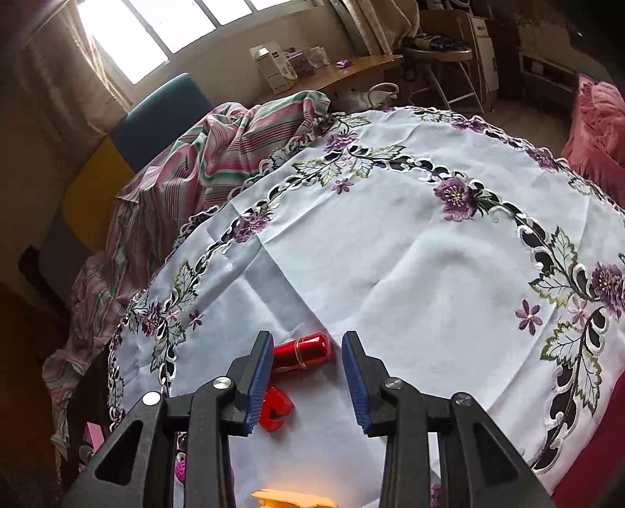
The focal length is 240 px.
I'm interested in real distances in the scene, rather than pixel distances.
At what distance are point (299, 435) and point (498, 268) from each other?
0.222 m

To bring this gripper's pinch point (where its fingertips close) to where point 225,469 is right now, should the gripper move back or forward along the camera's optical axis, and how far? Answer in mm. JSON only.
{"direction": "back", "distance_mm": 87}

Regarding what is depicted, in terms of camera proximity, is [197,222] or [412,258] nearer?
[412,258]

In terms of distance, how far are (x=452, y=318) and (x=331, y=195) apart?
0.214m

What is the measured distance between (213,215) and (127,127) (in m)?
0.674

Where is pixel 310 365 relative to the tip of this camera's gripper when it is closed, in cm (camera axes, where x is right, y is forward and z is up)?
(0.1, 5.7, -4.0)

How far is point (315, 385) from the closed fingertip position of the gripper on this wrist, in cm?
8.1

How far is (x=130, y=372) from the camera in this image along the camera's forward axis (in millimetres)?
297

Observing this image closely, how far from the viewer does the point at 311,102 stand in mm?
402

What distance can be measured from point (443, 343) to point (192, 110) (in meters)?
0.961

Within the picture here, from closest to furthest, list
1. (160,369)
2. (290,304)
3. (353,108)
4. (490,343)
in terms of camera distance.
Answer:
1. (490,343)
2. (290,304)
3. (160,369)
4. (353,108)

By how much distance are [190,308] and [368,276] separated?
242 millimetres

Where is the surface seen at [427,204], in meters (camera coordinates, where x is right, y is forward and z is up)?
(0.131, 0.232, 0.074)

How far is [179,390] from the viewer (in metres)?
0.241

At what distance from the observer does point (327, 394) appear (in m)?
0.177

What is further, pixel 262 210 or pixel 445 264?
pixel 262 210

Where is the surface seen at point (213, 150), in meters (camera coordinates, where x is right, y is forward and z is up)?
(-0.189, 0.412, 0.244)

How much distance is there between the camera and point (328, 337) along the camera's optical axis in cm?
20.3

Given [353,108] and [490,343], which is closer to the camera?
[490,343]

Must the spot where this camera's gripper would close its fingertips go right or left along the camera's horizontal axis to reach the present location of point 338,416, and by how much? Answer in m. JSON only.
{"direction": "right", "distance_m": 0.023}

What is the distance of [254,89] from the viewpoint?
916 mm

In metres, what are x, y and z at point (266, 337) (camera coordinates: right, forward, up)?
(-0.020, 0.113, -0.032)

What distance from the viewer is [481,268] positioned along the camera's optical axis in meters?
0.170

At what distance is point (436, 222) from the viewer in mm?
216

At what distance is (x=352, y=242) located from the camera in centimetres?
24.9

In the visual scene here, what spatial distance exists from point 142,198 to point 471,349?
2.147 ft

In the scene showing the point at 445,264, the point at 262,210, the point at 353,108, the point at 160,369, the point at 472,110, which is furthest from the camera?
the point at 472,110
